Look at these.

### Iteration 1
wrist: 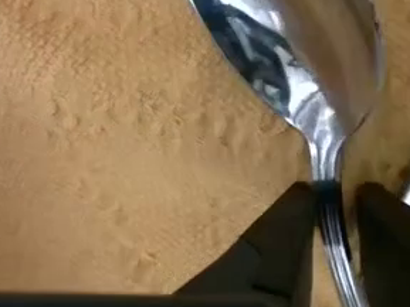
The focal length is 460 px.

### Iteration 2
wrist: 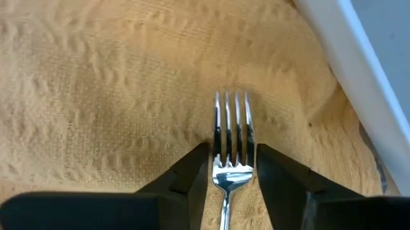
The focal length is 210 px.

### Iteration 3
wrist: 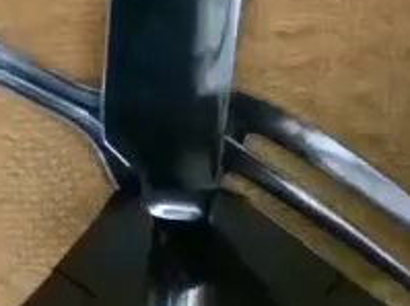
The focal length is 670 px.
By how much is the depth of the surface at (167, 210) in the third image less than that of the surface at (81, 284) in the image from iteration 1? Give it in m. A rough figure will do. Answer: 0.02
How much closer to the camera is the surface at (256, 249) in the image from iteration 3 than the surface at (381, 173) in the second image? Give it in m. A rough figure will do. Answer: 0.03
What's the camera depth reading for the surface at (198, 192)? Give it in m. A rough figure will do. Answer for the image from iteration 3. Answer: 0.11
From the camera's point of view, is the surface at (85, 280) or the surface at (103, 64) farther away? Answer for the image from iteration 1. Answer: surface at (85, 280)
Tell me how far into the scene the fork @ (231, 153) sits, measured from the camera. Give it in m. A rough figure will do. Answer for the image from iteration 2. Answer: 0.10
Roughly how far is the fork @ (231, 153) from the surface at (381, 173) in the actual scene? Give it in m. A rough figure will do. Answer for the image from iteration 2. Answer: 0.10
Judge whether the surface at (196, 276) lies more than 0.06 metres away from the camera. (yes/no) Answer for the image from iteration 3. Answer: Yes.
